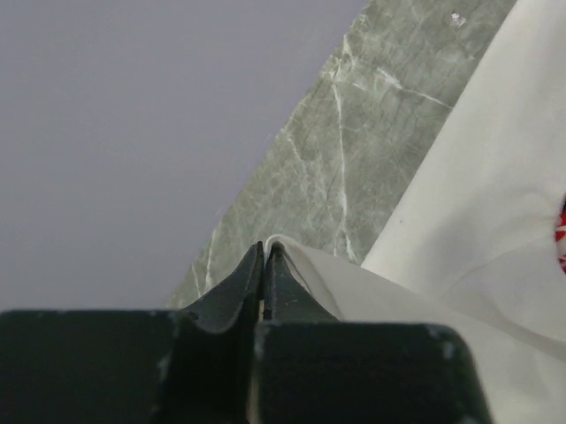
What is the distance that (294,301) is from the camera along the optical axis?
0.284 ft

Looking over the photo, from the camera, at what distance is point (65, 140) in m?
0.285

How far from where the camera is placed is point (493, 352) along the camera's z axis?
21.3cm

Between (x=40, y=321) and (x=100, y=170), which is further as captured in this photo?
(x=100, y=170)

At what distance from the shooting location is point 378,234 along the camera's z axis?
10.89 inches

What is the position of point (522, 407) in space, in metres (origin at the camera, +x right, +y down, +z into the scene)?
(0.140, 0.113, 0.200)

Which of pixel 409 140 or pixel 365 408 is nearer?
pixel 365 408

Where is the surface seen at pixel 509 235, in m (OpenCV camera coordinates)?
(0.134, 0.012, 0.201)

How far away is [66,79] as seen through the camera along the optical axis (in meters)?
0.252

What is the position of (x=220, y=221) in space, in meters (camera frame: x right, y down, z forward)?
(-0.076, 0.009, 0.434)

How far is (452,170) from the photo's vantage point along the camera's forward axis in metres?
0.233

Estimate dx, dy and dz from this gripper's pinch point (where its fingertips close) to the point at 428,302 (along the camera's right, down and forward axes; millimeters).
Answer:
(104, 42, 82)

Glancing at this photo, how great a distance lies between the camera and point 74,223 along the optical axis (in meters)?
0.352

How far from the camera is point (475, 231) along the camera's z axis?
0.712 feet

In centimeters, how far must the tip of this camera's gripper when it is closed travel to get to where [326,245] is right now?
16.9

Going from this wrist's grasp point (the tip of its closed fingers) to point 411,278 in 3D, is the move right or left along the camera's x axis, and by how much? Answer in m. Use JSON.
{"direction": "right", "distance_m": 0.099}

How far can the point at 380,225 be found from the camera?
275 mm

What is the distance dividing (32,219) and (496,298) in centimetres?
38.8

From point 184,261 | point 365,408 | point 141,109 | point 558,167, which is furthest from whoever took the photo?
point 184,261

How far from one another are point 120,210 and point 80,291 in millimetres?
146

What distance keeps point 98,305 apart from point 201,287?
0.495 feet

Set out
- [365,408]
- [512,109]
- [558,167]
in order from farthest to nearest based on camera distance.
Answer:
[512,109]
[558,167]
[365,408]

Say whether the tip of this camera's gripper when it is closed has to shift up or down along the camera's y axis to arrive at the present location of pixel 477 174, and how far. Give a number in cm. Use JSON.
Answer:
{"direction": "up", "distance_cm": 4.3}

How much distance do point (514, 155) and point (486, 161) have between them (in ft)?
0.052

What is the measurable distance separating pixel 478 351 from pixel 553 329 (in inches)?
1.87

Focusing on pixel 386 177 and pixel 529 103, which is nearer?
pixel 529 103

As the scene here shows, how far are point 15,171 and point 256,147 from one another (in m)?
0.221
